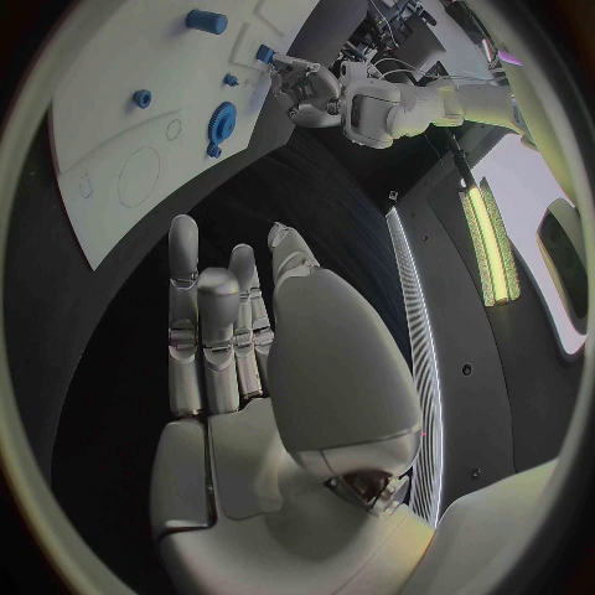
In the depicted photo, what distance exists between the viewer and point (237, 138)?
0.961ft

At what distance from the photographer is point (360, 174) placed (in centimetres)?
234.1

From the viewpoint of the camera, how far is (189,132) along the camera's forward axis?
160 millimetres

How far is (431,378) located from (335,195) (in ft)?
5.54

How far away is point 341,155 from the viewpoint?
221.6 centimetres

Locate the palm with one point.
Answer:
(247, 465)

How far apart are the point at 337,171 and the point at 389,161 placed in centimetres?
102.3

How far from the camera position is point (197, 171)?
242 mm

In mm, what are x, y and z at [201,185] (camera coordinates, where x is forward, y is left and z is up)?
(297, 195, 192)

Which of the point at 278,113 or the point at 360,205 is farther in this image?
the point at 360,205

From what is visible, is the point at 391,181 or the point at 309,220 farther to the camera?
the point at 391,181

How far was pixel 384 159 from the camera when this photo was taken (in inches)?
82.79

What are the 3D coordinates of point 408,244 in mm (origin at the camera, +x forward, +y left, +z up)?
(1958, -1604, 582)

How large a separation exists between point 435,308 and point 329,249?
1.21 m

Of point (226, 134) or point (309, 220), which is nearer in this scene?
point (226, 134)

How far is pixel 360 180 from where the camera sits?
7.888 ft

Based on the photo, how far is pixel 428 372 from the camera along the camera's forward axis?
1113 millimetres

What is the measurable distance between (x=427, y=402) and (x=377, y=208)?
2.41 m
